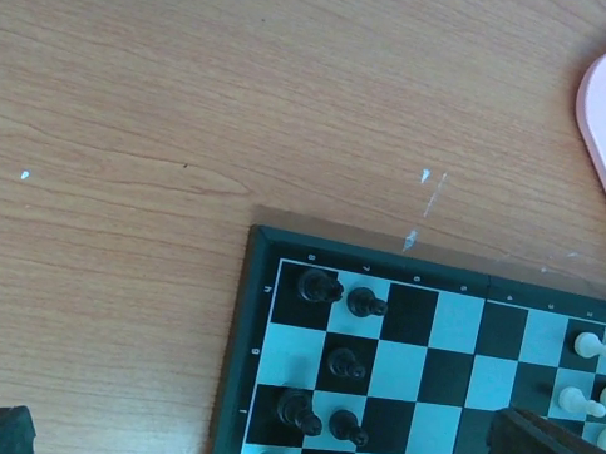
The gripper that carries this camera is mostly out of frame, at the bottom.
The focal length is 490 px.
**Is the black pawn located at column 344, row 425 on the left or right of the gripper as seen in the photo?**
right

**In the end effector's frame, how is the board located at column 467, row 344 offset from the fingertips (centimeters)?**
11.9 to the right; 9.0 down; 16.4 forward

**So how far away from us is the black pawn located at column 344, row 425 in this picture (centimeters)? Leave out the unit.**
25.6

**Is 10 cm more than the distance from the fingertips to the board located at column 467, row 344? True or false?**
False.

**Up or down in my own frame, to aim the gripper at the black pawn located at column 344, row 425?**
down

